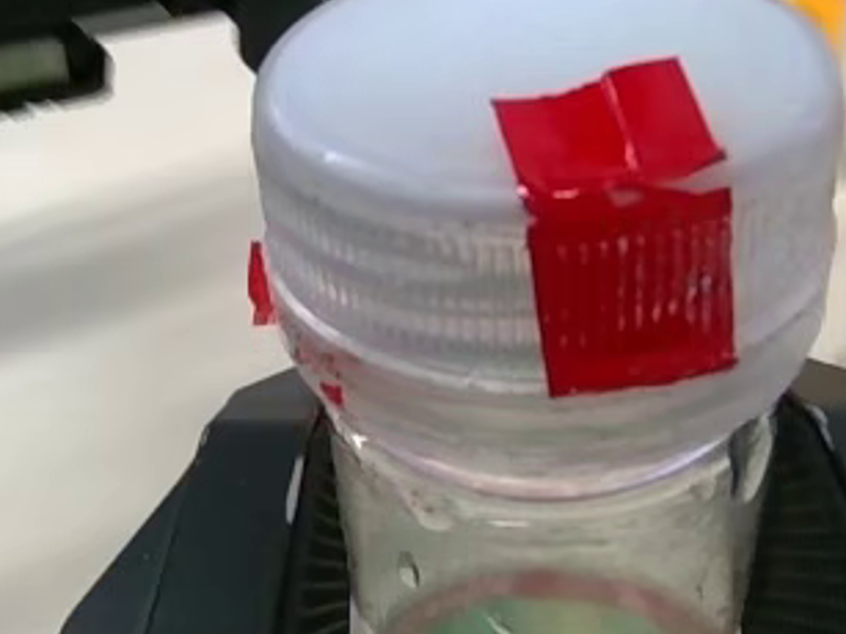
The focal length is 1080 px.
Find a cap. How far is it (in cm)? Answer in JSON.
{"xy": [549, 199], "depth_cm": 5.7}
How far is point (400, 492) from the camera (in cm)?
7.4
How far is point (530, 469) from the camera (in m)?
0.07
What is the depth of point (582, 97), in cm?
6.3
